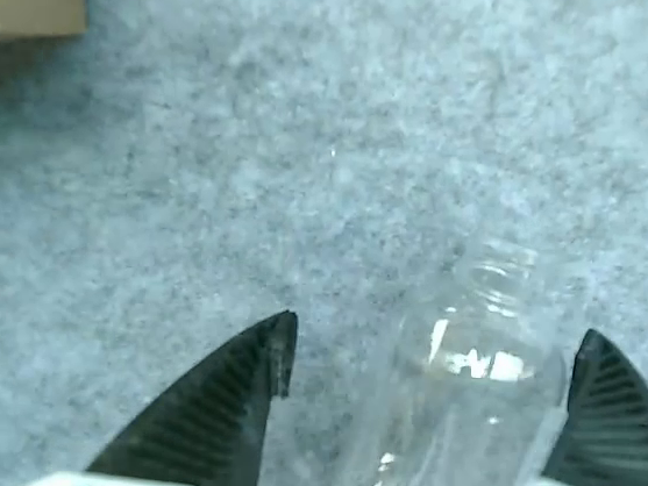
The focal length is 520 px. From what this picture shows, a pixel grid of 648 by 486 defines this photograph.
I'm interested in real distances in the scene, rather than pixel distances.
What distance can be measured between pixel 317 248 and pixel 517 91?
59mm

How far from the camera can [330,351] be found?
14.1 centimetres

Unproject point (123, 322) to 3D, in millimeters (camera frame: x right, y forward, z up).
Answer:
(-52, 140, -21)

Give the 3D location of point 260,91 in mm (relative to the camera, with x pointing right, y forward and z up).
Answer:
(-14, 116, 34)

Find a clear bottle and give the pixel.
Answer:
[471,392]

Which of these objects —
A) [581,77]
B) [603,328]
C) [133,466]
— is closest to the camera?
[133,466]

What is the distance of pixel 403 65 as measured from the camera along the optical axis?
0.11m

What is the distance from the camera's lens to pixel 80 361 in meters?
0.14

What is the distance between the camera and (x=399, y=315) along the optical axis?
13.6cm

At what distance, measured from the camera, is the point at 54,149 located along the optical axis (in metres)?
0.12

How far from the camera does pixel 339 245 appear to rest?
130 mm

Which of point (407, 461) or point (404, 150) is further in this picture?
point (407, 461)

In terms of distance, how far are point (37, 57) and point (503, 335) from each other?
0.13 meters

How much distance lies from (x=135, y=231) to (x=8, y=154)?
0.03 m

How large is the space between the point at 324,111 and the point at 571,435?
8.0 cm

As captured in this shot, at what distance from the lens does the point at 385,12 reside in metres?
0.11

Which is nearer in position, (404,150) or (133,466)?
(133,466)

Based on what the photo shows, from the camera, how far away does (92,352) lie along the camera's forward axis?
0.14 meters
